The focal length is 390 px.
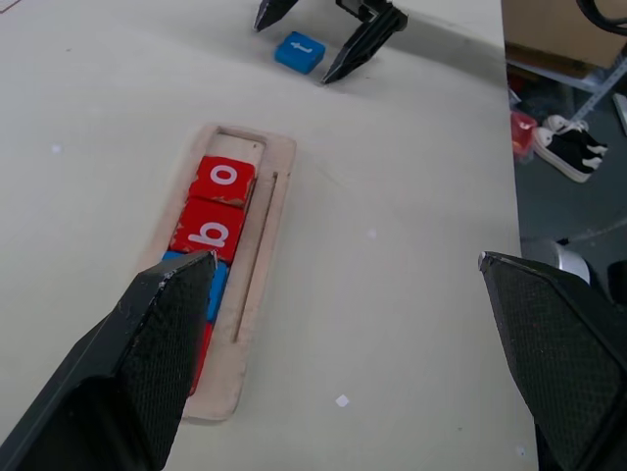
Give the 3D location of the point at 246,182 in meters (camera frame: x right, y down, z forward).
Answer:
(-0.038, -0.031, 0.219)

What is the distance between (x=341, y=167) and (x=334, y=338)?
0.11 meters

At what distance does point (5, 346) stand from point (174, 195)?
102mm

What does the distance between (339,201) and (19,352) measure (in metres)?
0.17

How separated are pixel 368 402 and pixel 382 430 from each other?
0.01m

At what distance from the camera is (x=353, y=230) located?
0.735 feet

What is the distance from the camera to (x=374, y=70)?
0.31 metres

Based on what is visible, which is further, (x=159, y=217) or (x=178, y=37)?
(x=178, y=37)

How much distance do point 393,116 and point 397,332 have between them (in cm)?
16.6

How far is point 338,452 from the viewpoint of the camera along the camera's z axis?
16.0cm

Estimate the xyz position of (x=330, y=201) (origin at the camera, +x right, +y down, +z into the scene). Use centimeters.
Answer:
(1.0, -2.1, 23.2)

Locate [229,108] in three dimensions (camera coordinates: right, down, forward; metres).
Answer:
(-0.057, -0.086, 0.258)

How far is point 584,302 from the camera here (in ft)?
0.22

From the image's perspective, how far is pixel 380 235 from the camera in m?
0.23

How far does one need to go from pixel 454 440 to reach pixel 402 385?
32 mm

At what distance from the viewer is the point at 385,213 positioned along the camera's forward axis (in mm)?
235

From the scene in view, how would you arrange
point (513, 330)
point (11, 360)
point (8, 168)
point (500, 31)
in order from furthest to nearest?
point (500, 31), point (8, 168), point (11, 360), point (513, 330)

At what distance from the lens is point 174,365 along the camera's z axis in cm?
7.4

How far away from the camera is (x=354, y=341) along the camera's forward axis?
188 millimetres

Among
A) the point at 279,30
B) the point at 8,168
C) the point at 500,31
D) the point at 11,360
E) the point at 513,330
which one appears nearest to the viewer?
the point at 513,330

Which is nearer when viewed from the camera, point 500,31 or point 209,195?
point 209,195

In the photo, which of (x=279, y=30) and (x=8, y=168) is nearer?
(x=8, y=168)

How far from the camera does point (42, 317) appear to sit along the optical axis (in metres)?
0.17
